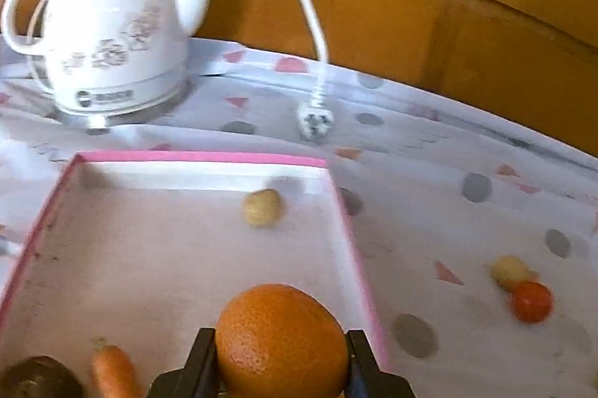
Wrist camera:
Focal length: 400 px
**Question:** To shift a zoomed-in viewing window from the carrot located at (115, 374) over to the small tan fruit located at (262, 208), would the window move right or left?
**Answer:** right

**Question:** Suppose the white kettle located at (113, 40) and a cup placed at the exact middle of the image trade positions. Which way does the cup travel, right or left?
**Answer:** left

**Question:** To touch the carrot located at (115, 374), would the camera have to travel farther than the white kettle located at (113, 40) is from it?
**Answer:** no

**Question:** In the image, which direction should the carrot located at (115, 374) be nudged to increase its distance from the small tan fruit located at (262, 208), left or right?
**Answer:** left

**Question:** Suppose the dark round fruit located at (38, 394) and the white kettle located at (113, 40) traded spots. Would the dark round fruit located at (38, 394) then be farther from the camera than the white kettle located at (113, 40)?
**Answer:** yes

